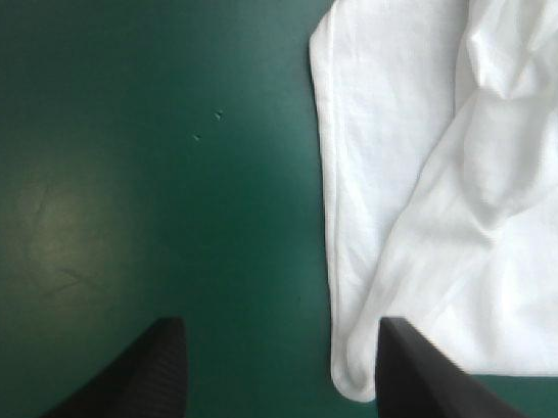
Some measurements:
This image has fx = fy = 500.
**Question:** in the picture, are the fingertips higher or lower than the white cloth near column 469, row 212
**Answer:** lower

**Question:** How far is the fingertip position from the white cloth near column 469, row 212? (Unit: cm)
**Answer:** approximately 11.9 centimeters

